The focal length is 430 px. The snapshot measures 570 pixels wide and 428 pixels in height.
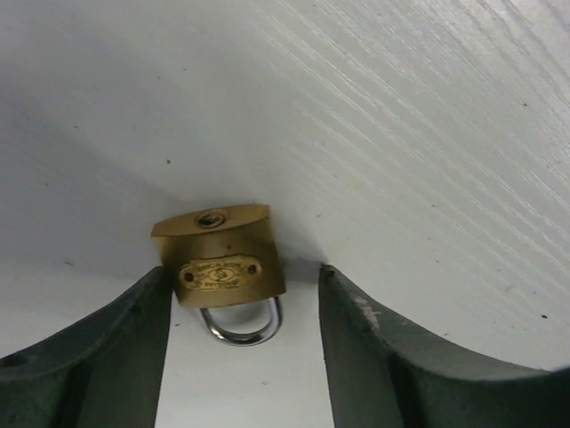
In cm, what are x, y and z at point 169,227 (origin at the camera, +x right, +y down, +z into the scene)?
(-3.6, 0.4, 13.2)

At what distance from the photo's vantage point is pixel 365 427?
85 millimetres

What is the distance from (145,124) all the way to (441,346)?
0.090 meters

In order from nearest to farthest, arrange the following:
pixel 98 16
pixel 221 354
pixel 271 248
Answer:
pixel 98 16 → pixel 271 248 → pixel 221 354

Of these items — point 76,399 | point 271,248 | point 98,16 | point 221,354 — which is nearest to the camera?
point 76,399

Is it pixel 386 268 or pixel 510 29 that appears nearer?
pixel 510 29

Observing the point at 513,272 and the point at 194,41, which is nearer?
the point at 194,41

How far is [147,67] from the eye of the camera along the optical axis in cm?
10.9

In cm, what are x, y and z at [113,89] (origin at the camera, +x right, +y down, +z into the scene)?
(-4.5, -3.3, 11.1)

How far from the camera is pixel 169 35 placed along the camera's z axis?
10.5 centimetres

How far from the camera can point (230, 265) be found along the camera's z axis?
0.133 meters

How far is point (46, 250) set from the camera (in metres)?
0.139

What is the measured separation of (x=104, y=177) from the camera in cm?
12.6

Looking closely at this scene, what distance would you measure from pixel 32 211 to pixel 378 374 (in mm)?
114

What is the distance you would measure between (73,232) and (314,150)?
81mm

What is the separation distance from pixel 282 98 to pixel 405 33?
33 millimetres

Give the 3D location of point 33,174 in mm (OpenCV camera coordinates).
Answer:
(-75, -12, 124)

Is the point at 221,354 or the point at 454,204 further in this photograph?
the point at 221,354

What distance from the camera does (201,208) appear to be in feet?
0.438

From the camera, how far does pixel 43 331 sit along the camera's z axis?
6.36 inches

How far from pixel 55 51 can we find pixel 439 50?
0.096 m

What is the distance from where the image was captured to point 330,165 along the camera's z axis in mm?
127

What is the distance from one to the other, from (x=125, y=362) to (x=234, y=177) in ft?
0.203
